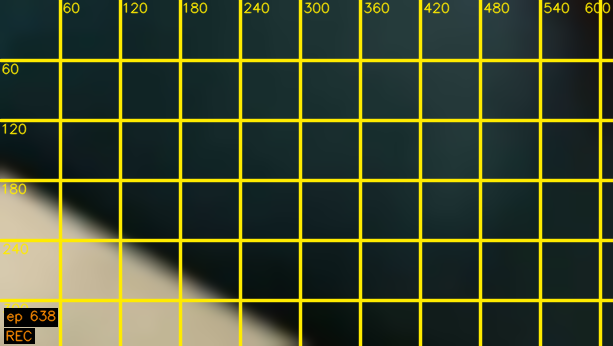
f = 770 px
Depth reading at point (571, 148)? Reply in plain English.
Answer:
Point (571, 148) lies at roughly 26 cm from the camera.
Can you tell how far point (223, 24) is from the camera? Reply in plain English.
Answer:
Point (223, 24) has a depth from the camera of 27 cm.
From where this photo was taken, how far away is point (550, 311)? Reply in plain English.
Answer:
From where the picture was taken, point (550, 311) is about 26 cm away.
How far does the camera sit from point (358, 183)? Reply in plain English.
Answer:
The depth of point (358, 183) is 27 cm.
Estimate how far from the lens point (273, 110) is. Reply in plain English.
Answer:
From the viewpoint of this photo, point (273, 110) is 27 cm away.
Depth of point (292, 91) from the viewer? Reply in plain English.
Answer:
The depth of point (292, 91) is 27 cm.
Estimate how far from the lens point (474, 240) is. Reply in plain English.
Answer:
In camera coordinates, point (474, 240) has a depth of 26 cm.
